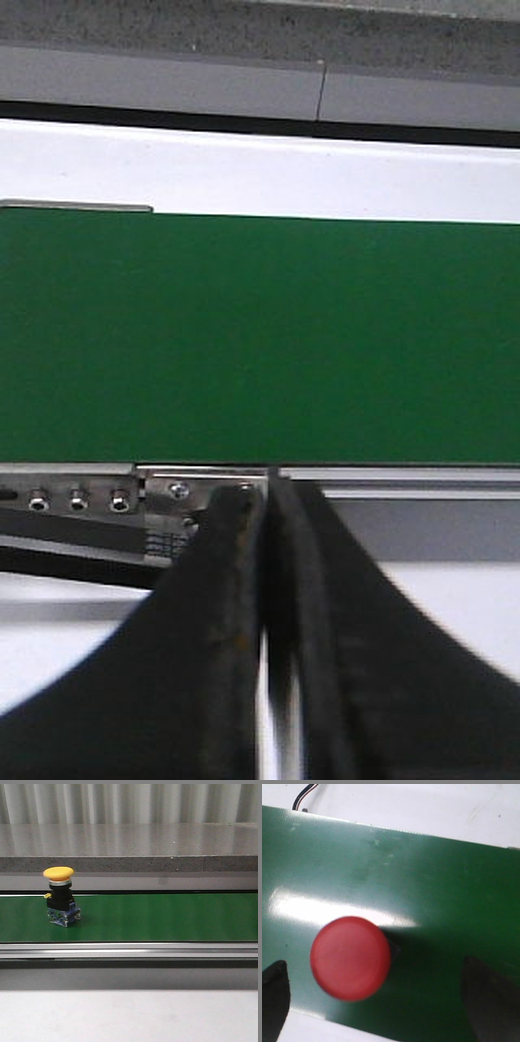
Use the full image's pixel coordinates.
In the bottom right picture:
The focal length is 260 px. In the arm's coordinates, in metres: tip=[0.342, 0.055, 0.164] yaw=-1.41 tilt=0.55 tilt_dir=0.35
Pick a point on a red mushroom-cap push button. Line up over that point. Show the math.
Red mushroom-cap push button: at (350, 958)
Going straight down, the gripper lands at: (380, 979)
Offset right in the picture ≈ -0.013 m
Offset up in the picture ≈ 0.009 m
Picture right, in the arm's axes = (cos(yaw), sin(yaw)) = (cos(-1.41), sin(-1.41)) = (0.160, -0.987)
Picture up, in the arm's axes = (-sin(yaw), cos(yaw)) = (0.987, 0.160)
Move = offset right × picture right + offset up × picture up = -0.013 × (0.160, -0.987) + 0.009 × (0.987, 0.160) = (0.007, 0.014) m
New position = tip + move = (0.342, 0.055) + (0.007, 0.014) = (0.349, 0.069) m
Distance to move = √(0.007² + 0.014²) = 0.016 m
Lined up before the move (within 0.02 m)? 0.016 < 0.02, so yes
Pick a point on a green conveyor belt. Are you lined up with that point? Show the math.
Green conveyor belt: at (418, 881)
Going straight down, the gripper lands at: (380, 979)
Offset right in the picture ≈ 0.023 m
Offset up in the picture ≈ 0.064 m
Picture right, in the arm's axes = (cos(yaw), sin(yaw)) = (cos(-1.41), sin(-1.41)) = (0.160, -0.987)
Picture up, in the arm's axes = (-sin(yaw), cos(yaw)) = (0.987, 0.160)
Move = offset right × picture right + offset up × picture up = 0.023 × (0.160, -0.987) + 0.064 × (0.987, 0.160) = (0.067, -0.012) m
New position = tip + move = (0.342, 0.055) + (0.067, -0.012) = (0.409, 0.043) m
Distance to move = √(0.067² + (-0.012)²) = 0.068 m
Lined up (within 0.02 m)? 0.068 ≥ 0.02, so no
